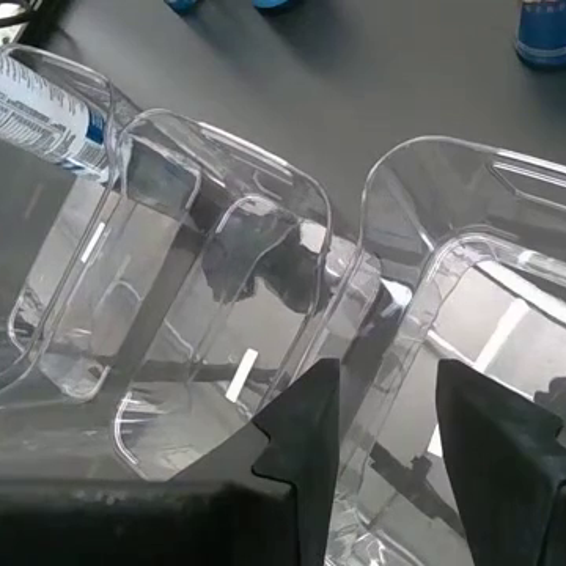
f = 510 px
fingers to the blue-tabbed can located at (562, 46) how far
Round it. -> 11 inches
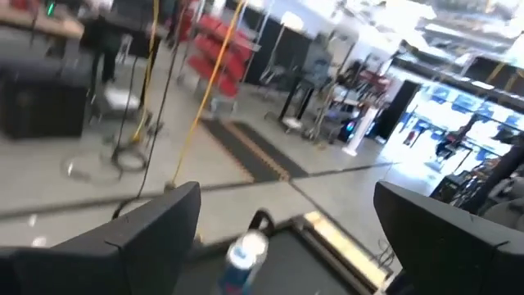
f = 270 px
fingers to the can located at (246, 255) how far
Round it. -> 15 inches
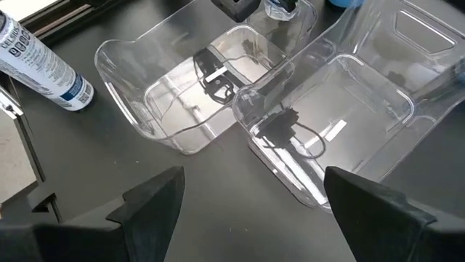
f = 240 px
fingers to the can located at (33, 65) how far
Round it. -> 13 inches
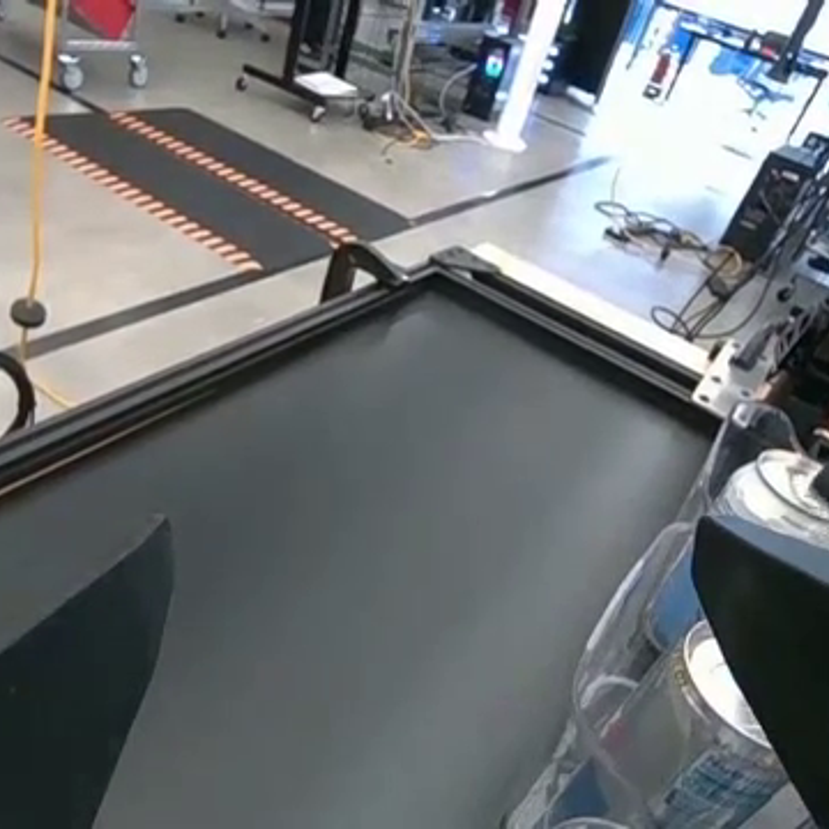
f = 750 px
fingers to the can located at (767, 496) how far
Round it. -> 13 inches
